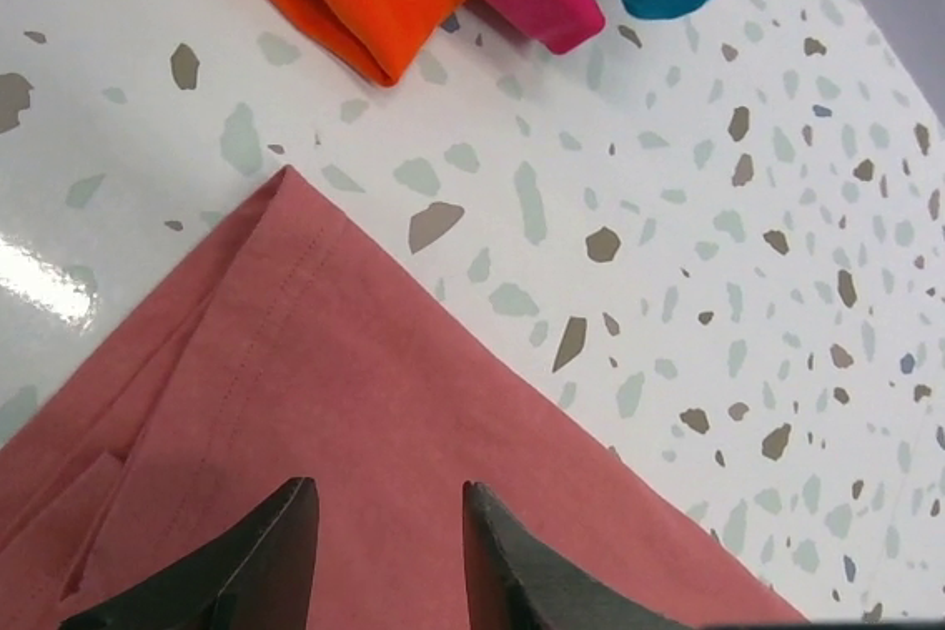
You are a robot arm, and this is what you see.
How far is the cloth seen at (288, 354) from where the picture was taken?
0.203 m
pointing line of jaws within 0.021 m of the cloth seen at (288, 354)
No
